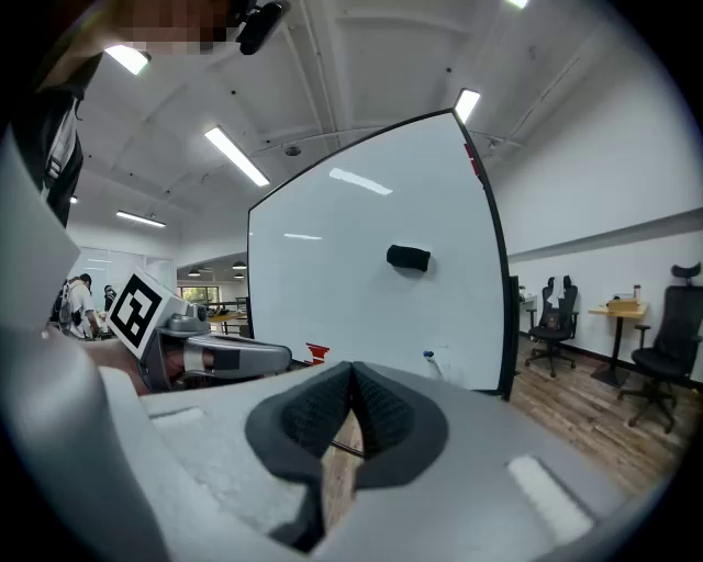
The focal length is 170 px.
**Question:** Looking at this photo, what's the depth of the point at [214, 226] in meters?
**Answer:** 3.20m

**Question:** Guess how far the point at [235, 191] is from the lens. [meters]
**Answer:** 3.08m

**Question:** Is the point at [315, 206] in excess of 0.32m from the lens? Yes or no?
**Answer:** Yes

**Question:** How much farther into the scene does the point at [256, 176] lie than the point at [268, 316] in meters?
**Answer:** 1.12m

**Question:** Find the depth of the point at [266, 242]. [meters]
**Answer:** 0.85m

